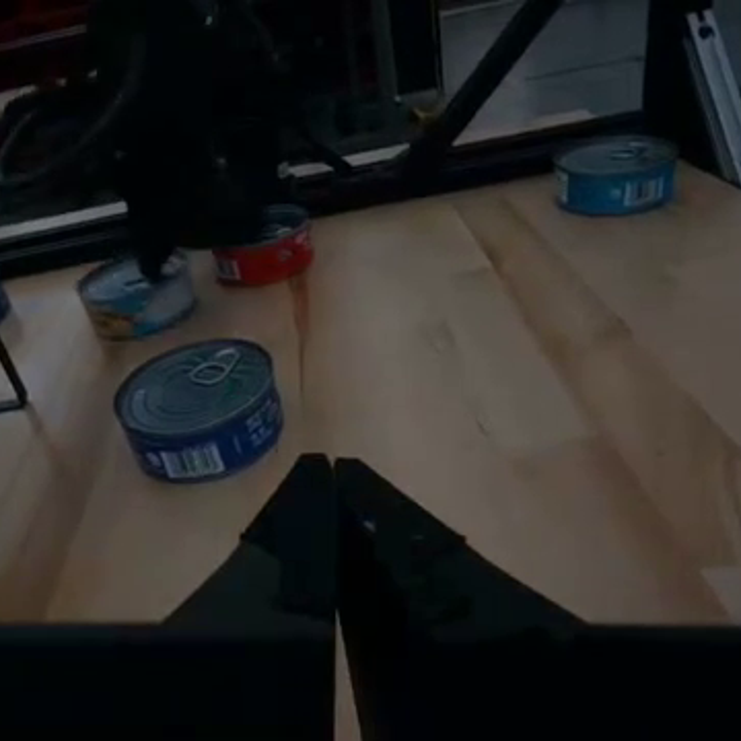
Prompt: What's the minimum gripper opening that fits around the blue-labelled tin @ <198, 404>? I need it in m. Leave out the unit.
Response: 0.075

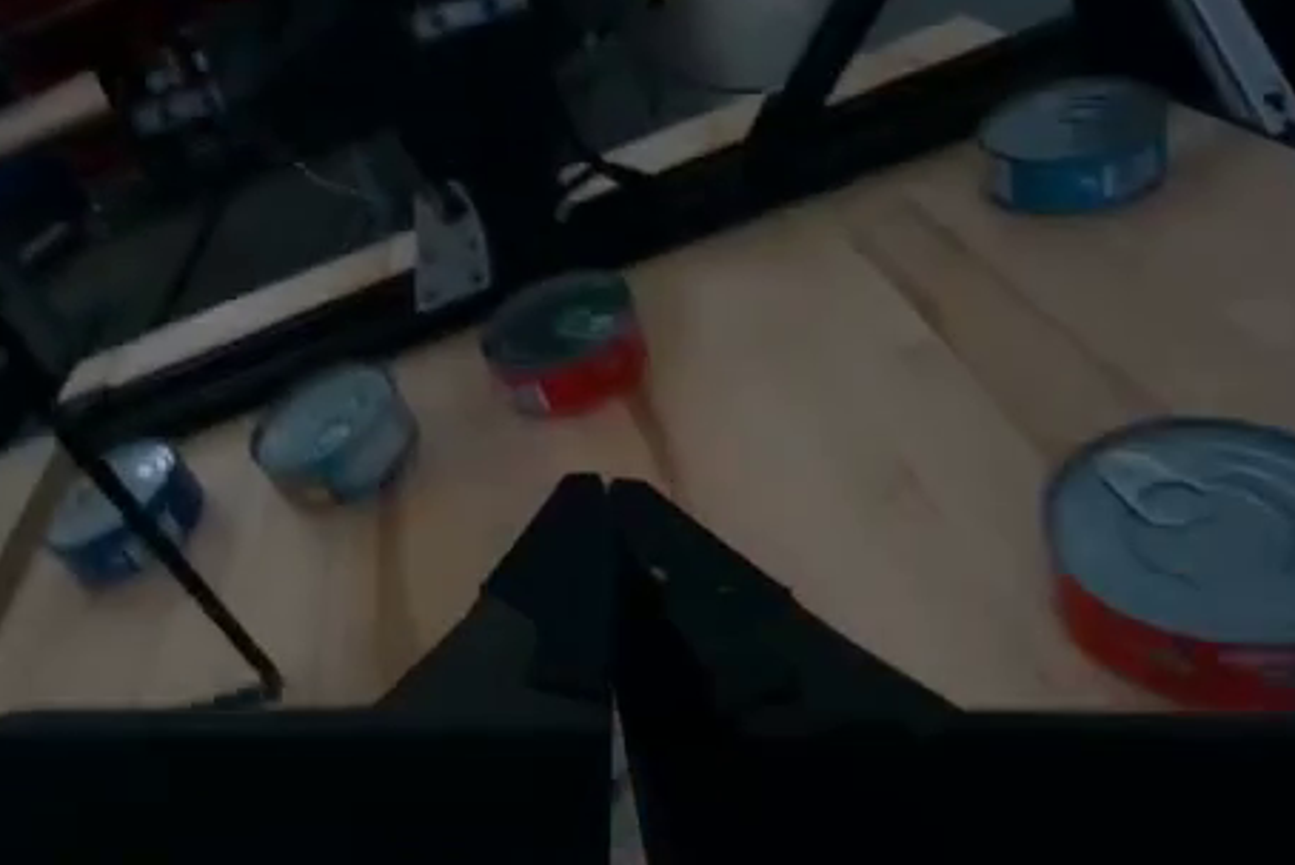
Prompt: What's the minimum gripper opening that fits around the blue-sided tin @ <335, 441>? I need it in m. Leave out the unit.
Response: 0.076

